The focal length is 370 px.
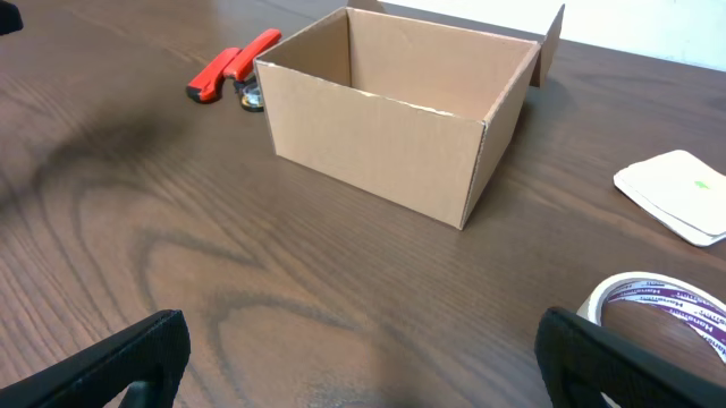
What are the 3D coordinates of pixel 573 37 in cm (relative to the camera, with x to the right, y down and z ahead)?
(31.0, -23.9, 53.0)

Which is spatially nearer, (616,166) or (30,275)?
(30,275)

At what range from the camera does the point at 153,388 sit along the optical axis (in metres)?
0.083

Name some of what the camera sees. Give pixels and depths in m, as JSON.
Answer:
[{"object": "white tape roll", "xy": [658, 305], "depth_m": 0.240}]

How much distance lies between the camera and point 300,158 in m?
0.347

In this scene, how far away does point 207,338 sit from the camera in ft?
0.776

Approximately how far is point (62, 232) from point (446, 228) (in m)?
0.316

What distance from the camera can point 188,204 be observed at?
32.2 centimetres

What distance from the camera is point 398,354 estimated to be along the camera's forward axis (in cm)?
22.5

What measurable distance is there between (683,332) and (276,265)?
27.0 centimetres

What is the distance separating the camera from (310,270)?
270 millimetres

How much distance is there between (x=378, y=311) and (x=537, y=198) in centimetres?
17.1

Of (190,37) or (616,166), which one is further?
(190,37)

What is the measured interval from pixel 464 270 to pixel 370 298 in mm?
72

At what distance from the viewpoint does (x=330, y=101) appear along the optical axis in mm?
266

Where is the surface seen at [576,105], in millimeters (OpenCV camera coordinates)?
(242, -108, 408)

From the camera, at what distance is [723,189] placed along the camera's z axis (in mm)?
292

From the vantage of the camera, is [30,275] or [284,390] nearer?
[284,390]
